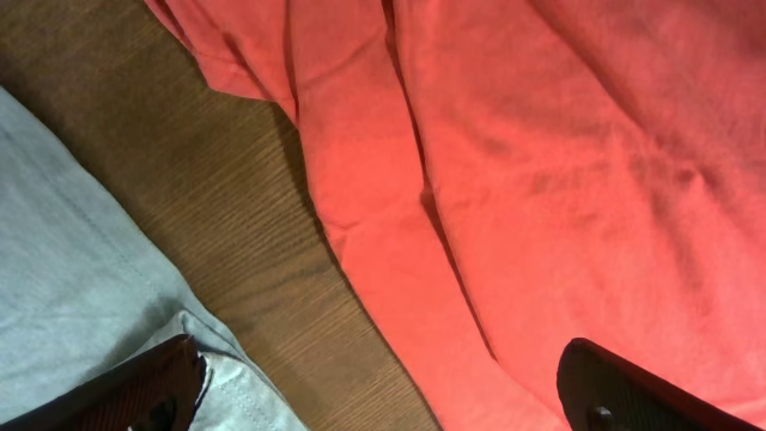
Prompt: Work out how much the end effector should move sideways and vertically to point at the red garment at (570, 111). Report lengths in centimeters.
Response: right by 10.0 cm / up by 3.6 cm

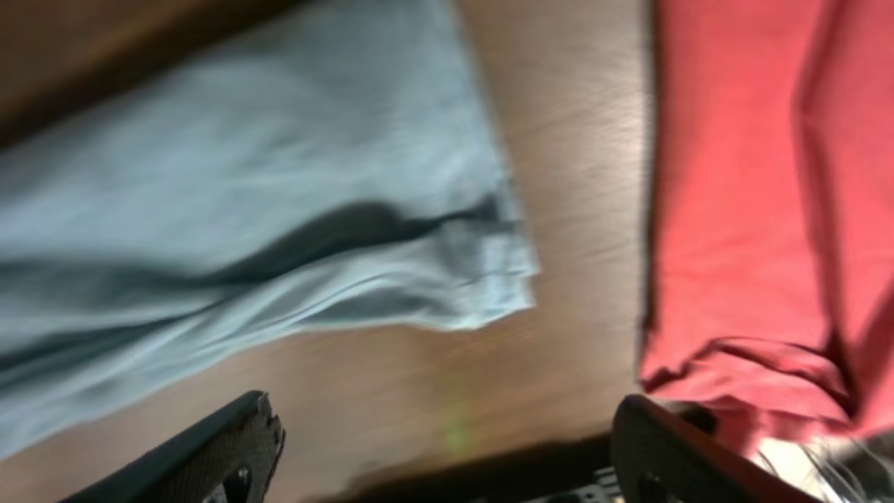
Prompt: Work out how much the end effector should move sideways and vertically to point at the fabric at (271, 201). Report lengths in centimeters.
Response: left by 6.5 cm / up by 1.7 cm

